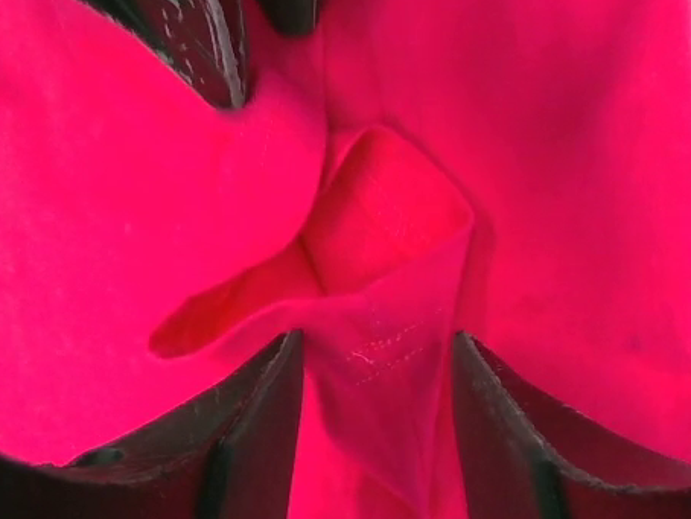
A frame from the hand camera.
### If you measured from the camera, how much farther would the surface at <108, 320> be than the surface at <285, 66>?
~3.1 cm.

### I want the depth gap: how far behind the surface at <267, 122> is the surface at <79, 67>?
~3.1 cm.

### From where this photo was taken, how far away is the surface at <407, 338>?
~15.8 cm.

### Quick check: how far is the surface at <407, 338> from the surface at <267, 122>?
~7.2 cm.

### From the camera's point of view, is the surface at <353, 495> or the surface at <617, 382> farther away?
The surface at <353, 495>.

